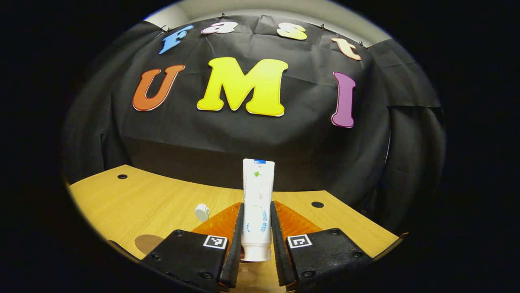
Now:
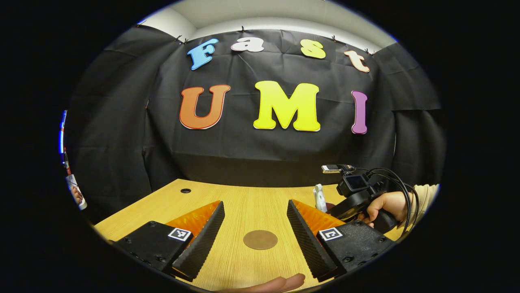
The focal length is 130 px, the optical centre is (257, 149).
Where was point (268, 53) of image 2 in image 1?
[238, 33]
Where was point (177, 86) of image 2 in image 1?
[141, 69]
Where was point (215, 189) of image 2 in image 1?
[151, 179]
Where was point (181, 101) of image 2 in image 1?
[139, 83]
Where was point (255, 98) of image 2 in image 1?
[206, 76]
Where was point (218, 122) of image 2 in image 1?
[163, 103]
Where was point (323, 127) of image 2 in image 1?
[290, 112]
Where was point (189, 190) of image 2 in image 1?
[125, 177]
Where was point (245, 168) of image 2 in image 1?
[182, 158]
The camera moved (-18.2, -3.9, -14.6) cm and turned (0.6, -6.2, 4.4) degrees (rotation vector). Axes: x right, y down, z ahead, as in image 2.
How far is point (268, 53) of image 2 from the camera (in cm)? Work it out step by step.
Match in image 1: (238, 33)
Lens distortion: too large to triangulate
Estimated depth: about 57.6 cm
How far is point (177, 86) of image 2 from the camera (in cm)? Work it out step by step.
Match in image 1: (141, 69)
Lens distortion: too large to triangulate
Estimated depth: about 55.9 cm
